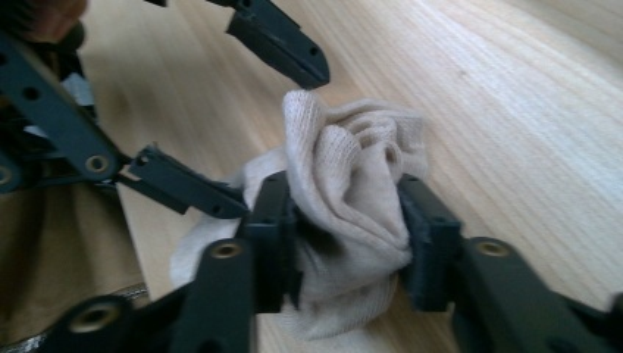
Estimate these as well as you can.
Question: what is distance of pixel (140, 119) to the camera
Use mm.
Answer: 182 mm.

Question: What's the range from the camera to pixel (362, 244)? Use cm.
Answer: 7.2 cm.

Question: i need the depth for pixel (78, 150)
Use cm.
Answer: 9.1 cm.

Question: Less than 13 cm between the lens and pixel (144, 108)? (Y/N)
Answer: N.

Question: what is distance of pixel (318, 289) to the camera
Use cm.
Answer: 7.3 cm.

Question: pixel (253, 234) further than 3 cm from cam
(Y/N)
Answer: Y.

